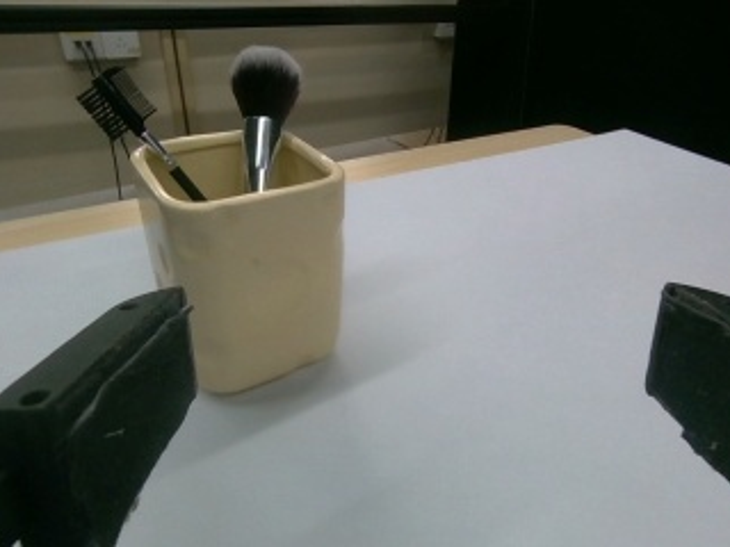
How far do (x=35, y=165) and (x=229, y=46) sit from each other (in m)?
0.599

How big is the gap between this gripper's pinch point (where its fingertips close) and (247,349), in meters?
0.141

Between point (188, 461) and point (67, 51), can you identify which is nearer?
point (188, 461)

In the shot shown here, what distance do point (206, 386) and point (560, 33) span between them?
141.4 centimetres

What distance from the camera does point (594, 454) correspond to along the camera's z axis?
0.232m

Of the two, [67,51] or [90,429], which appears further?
[67,51]

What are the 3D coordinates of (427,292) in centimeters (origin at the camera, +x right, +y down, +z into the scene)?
(4.2, 1.3, 33.5)

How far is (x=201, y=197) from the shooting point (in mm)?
246

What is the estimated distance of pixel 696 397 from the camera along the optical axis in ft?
0.260

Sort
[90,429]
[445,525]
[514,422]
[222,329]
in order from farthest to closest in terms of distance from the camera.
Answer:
[514,422], [222,329], [445,525], [90,429]

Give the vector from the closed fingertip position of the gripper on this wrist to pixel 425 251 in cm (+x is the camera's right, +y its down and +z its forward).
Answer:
(3.5, -2.4, 26.7)

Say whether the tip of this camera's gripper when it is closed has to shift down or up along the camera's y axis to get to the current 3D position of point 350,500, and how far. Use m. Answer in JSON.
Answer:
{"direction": "down", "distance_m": 0.088}

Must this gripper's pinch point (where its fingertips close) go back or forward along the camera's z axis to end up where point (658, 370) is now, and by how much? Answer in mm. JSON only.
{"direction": "back", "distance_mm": 25}

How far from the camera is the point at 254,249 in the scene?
0.208 m

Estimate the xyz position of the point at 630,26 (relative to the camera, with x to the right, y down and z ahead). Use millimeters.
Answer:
(617, -575, 1129)

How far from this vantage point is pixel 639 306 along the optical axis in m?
0.333

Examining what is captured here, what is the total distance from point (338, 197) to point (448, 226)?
208 millimetres

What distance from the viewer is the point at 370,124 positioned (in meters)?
1.786

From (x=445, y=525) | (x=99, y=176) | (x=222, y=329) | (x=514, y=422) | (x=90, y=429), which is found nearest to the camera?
(x=90, y=429)

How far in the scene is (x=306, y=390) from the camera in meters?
0.258

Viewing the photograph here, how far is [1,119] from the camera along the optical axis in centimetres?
117.2

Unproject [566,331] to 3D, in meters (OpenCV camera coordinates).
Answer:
(0.127, 0.037, 0.308)

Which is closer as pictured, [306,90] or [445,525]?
[445,525]

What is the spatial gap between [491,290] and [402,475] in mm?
162

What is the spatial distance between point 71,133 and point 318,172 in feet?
4.244

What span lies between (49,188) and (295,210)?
4.469 feet

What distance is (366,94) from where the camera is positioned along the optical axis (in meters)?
1.717
